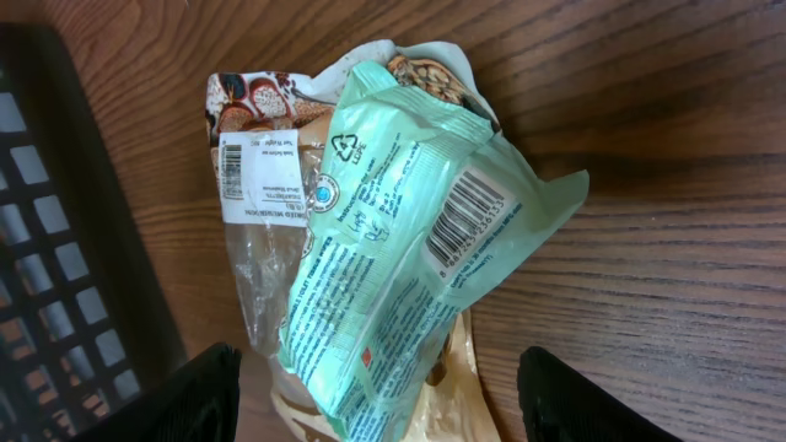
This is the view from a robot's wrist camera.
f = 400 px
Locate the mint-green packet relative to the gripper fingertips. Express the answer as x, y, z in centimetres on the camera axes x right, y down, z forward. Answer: (1.4, -3.7, 1.8)
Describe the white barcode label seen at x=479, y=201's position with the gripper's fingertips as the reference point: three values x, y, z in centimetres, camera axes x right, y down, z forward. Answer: (2.4, -3.9, 1.0)
